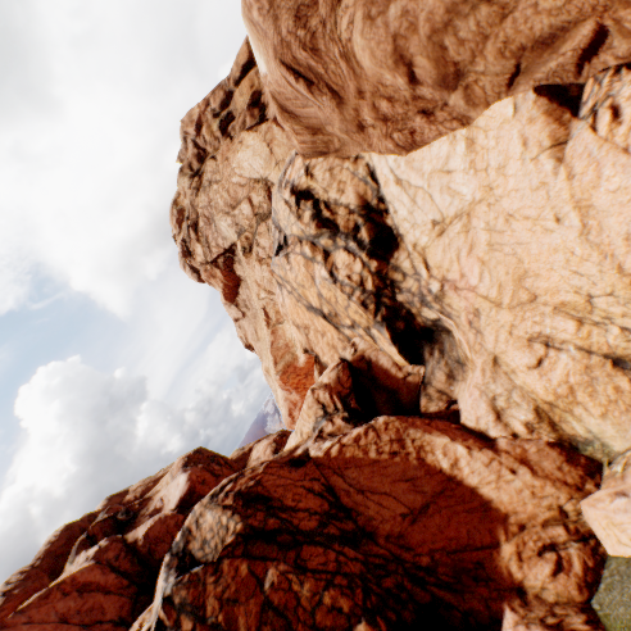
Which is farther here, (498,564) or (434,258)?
(434,258)

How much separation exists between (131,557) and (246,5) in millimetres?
49955

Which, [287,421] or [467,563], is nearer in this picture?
[467,563]

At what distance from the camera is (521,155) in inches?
334

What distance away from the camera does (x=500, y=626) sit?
21.4 feet

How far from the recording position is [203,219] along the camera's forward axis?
3291cm

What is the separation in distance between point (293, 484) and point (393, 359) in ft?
16.4

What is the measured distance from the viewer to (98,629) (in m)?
35.3

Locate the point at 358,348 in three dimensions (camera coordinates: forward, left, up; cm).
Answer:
(1414, -141, -108)

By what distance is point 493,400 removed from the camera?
9.47m

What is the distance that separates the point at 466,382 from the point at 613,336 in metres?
4.10

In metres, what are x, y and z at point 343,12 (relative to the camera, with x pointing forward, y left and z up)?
(9.63, -0.64, 7.30)

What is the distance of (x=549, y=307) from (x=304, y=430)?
26.3 ft

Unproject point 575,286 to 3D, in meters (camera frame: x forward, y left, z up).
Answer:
(7.79, -4.66, 0.55)

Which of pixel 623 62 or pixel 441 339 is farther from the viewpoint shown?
pixel 441 339

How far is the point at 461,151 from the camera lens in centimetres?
1025

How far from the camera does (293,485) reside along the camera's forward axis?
1001 cm

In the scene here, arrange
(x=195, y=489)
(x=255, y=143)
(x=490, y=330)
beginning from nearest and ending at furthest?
(x=490, y=330) → (x=255, y=143) → (x=195, y=489)

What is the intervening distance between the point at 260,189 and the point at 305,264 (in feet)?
48.9

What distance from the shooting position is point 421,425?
34.0 ft

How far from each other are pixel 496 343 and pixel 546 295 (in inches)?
63.7

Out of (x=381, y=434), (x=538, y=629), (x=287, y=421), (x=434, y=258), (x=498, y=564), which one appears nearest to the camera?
(x=538, y=629)

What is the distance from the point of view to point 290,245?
15.6 m
